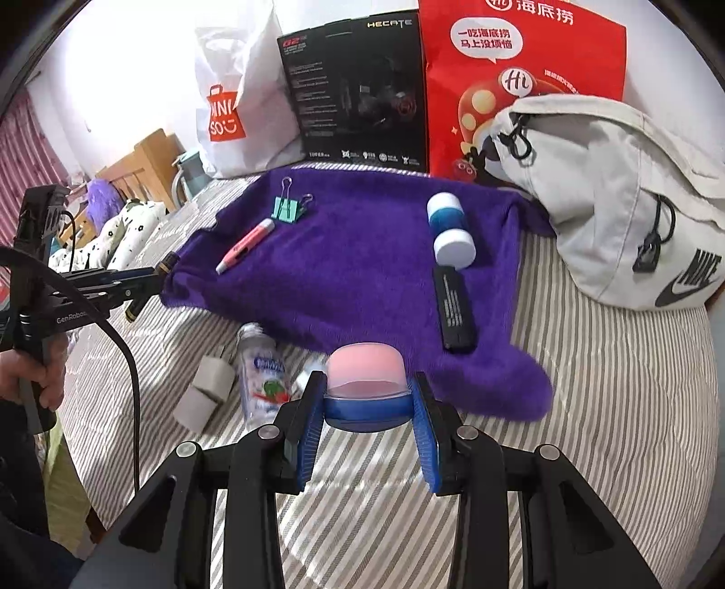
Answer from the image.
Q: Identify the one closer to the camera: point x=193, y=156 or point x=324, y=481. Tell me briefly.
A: Point x=324, y=481 is in front.
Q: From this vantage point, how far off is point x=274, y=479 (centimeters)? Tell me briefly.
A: Somewhere near 6.1 centimeters.
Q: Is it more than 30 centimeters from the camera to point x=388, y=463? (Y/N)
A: N
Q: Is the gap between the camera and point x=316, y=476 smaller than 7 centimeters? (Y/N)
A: N
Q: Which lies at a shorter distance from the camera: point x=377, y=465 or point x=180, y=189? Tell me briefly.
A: Should be point x=377, y=465.
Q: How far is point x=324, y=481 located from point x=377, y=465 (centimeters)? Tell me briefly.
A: I get 3.8 centimeters.
